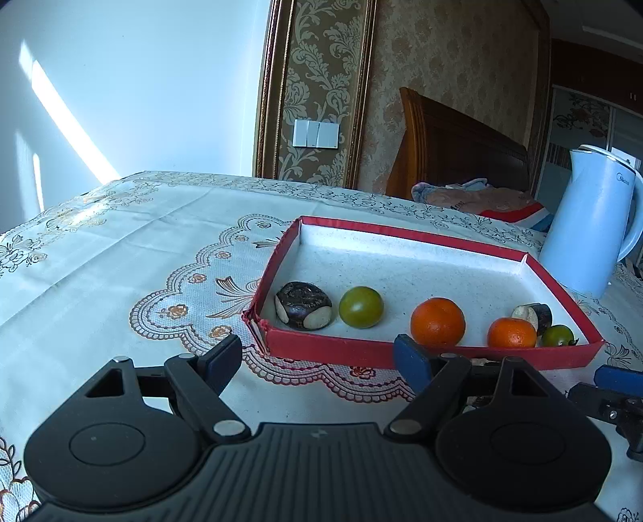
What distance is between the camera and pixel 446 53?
45.27 inches

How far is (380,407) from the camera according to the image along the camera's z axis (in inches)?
6.75

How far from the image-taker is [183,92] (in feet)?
2.275

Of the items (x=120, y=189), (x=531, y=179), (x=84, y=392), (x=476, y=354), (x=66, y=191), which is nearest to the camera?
(x=84, y=392)

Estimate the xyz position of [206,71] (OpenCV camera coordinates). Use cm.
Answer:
(-32.3, -56.6, 69.0)

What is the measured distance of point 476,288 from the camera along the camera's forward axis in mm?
312

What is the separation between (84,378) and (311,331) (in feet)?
0.569

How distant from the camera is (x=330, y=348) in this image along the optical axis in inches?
7.26

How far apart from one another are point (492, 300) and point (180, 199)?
0.492 metres

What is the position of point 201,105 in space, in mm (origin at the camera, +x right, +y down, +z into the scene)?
(-341, -471, 737)

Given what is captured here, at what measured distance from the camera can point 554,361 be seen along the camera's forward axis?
190 mm

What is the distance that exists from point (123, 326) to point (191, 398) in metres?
0.175

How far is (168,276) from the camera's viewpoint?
26.8 cm

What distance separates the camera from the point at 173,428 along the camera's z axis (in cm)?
5.5

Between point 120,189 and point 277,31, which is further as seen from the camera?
point 277,31

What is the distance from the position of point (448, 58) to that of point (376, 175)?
0.812 m

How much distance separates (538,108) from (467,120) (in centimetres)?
157.5

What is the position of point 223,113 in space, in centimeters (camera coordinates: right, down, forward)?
(-28.0, -45.6, 77.4)

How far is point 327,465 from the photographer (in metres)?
0.049

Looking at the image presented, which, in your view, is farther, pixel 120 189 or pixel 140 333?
pixel 120 189

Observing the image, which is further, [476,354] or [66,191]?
[66,191]

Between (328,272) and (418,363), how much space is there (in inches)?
8.12

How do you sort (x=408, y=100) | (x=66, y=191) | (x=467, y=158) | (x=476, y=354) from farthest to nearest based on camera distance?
(x=467, y=158) → (x=408, y=100) → (x=66, y=191) → (x=476, y=354)
